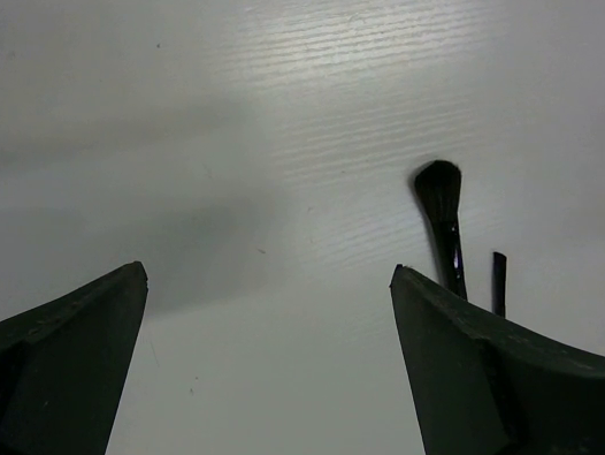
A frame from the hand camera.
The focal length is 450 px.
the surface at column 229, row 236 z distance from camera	23 cm
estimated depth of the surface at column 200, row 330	24 cm
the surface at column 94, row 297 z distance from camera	11 cm
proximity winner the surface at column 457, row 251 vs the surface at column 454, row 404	the surface at column 454, row 404
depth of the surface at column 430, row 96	23 cm
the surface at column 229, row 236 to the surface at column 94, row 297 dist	12 cm
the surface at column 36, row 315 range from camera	10 cm
